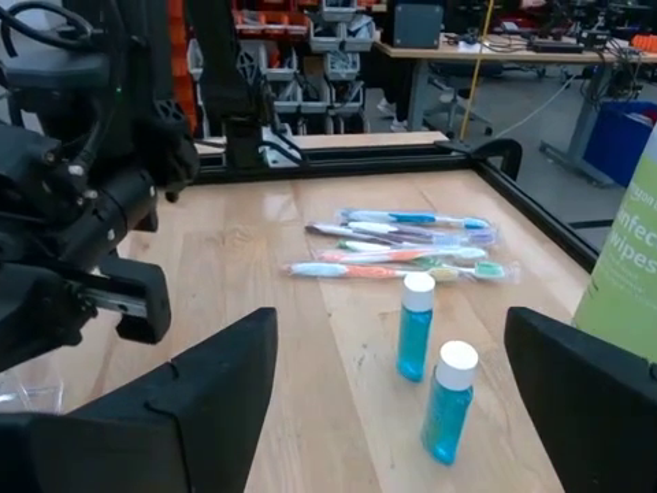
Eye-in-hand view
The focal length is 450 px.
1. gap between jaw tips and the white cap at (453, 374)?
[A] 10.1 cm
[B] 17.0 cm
[B]
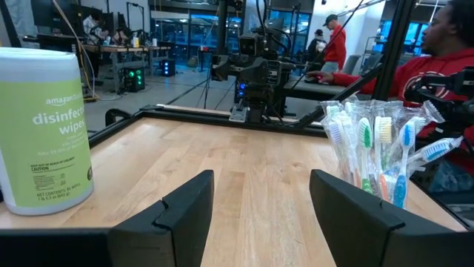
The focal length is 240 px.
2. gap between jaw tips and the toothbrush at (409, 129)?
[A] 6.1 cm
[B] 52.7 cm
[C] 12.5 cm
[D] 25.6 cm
[D]
